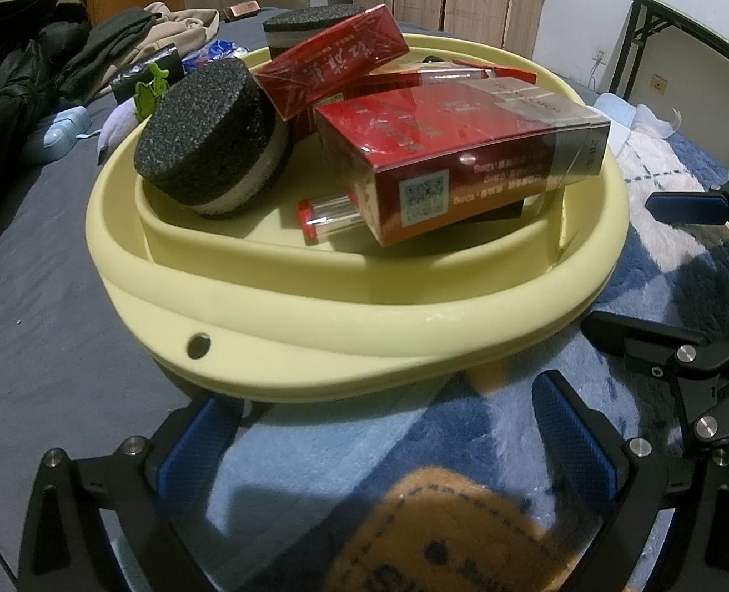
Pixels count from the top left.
Operator: How far into the scene is the black foam puck at (207, 139), counting from the camera? In centimetres, please. Tell me briefly.
Robot: I'd say 10.7 cm.
Operator: In this image, is the yellow basin at (301, 311) over 17 cm away from the camera? True or false?
Robot: false
Operator: From this vantage point, how far off is the spot at (541, 59)? In centimetres, please. Tell me briefly.
Robot: The camera is 142.8 cm from the spot at (541, 59).
